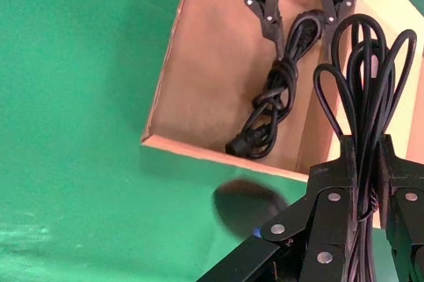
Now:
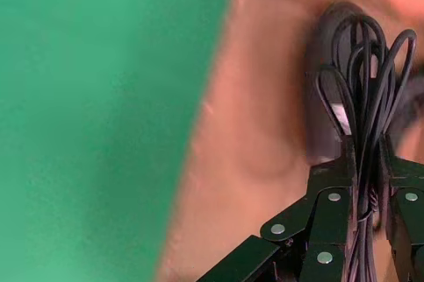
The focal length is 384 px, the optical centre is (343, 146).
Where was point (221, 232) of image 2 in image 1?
[183, 98]
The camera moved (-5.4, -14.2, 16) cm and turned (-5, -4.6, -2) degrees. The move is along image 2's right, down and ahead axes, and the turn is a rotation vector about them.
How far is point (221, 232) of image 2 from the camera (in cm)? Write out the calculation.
In image 1: (183, 98)
Lens distortion: small
Corrected for the turn = (183, 98) rotated by (5, 4.6, 2) degrees = (218, 60)
Disparity in y = 60 - 232 = -172 px
Pixels from centre = 60 - 146 = -86 px
Depth = (focal length * move down - pixels from centre * move ahead) / disparity = (384 * (-14.2) - (-86) * 16) / (-172) = (-5452.8 - (-1376)) / (-172) = -4076.8 / (-172) = 23.7 cm
